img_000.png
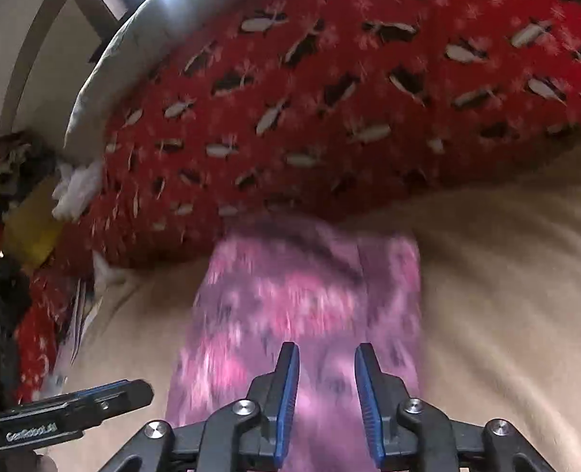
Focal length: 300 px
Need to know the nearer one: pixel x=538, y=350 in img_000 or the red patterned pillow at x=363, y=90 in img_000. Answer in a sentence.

Between pixel x=538, y=350 in img_000 and the red patterned pillow at x=363, y=90 in img_000, the lens is nearest to pixel x=538, y=350 in img_000.

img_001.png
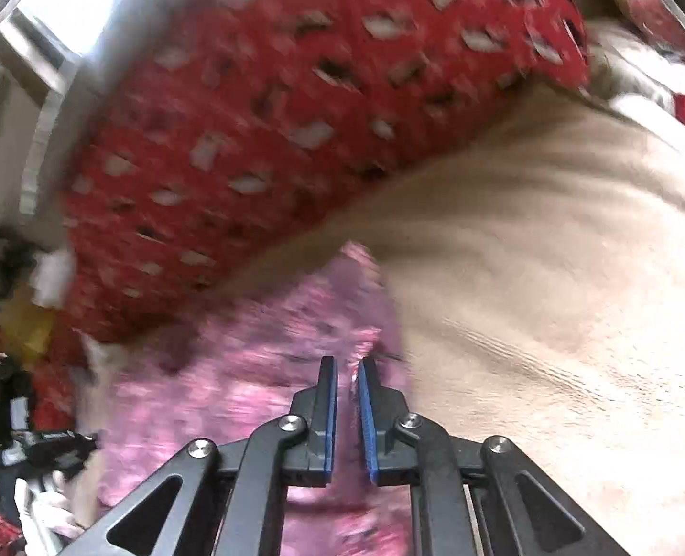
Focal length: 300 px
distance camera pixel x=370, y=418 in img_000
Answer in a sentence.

The range from the camera to pixel x=370, y=418 in img_000 is 71 mm.

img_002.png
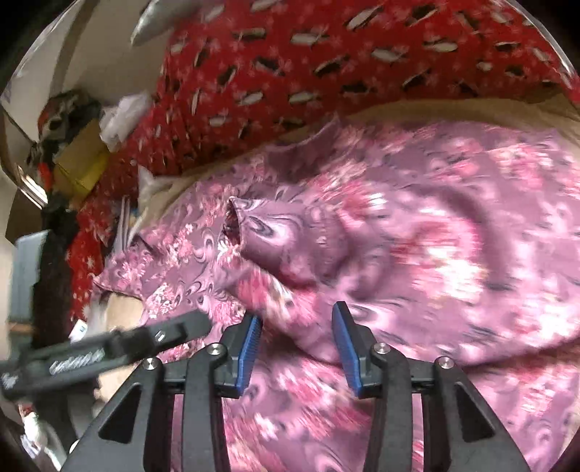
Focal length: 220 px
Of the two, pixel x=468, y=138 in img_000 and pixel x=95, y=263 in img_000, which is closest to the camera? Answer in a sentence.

Between pixel x=468, y=138 in img_000 and pixel x=95, y=263 in img_000, the lens is nearest to pixel x=468, y=138 in img_000.

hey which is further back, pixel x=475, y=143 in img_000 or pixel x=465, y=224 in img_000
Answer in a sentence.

Between pixel x=475, y=143 in img_000 and pixel x=465, y=224 in img_000, the greater distance from the camera belongs to pixel x=475, y=143 in img_000.

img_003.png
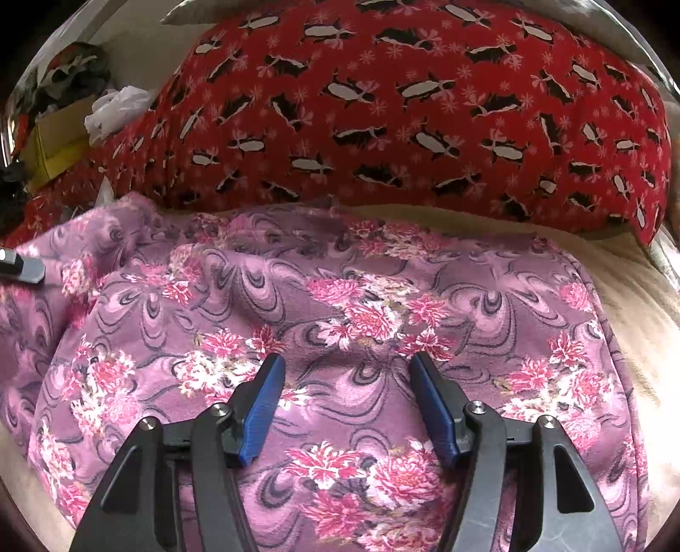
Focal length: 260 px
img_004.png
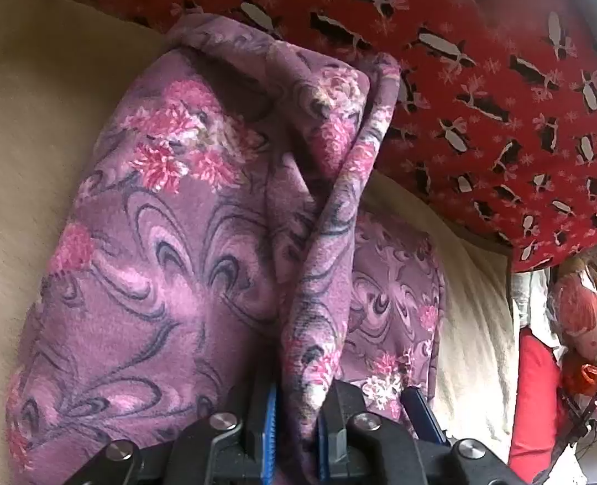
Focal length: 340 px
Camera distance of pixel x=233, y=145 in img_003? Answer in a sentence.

The distance from the camera to pixel x=233, y=145 in img_003 is 279 mm.

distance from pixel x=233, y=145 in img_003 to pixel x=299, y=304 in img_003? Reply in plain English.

Straight-line distance, pixel x=233, y=145 in img_003 to pixel x=299, y=304 in img_003: 271 mm.

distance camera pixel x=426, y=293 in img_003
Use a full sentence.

The distance from the camera to pixel x=426, y=293 in img_003 comes out to 136 mm.

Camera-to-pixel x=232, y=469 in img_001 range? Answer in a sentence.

From the lens, pixel x=232, y=469 in img_001 is about 62 mm away.

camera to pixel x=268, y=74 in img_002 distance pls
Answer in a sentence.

Pixel x=268, y=74 in img_002 appears at a camera distance of 255 mm.

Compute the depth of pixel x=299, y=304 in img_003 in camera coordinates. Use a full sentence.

The distance from the camera to pixel x=299, y=304 in img_003 comes out to 132 mm.

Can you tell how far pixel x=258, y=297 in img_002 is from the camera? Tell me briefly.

The camera depth at pixel x=258, y=297 in img_002 is 106 mm.

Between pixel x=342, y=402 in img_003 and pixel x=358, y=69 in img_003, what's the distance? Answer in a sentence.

As the crow flies, pixel x=342, y=402 in img_003 to pixel x=358, y=69 in img_003 is 290 mm.

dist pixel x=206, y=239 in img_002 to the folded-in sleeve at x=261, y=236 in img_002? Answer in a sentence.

The Euclidean distance from pixel x=206, y=239 in img_002 to the folded-in sleeve at x=261, y=236 in img_002 measures 155 mm.

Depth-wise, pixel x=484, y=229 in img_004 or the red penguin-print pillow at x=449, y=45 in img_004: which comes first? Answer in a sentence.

In the comparison between pixel x=484, y=229 in img_004 and the red penguin-print pillow at x=449, y=45 in img_004, the closer to the camera is the red penguin-print pillow at x=449, y=45 in img_004.

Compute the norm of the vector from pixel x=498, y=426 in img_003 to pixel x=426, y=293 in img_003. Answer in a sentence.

The Euclidean distance from pixel x=498, y=426 in img_003 to pixel x=426, y=293 in img_003 measures 84 mm.

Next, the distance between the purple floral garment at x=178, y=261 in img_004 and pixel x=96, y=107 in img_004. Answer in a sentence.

Between the purple floral garment at x=178, y=261 in img_004 and pixel x=96, y=107 in img_004, the distance is 145 mm.

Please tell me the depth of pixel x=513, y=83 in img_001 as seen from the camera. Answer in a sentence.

The camera sees pixel x=513, y=83 in img_001 at a depth of 215 mm.

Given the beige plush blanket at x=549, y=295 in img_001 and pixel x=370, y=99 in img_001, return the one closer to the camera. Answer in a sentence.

Checking the beige plush blanket at x=549, y=295 in img_001 against pixel x=370, y=99 in img_001, the one with less depth is the beige plush blanket at x=549, y=295 in img_001.

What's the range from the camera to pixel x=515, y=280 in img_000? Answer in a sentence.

The picture puts pixel x=515, y=280 in img_000 at a depth of 159 mm.

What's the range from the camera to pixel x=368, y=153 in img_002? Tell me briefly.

The camera depth at pixel x=368, y=153 in img_002 is 176 mm.

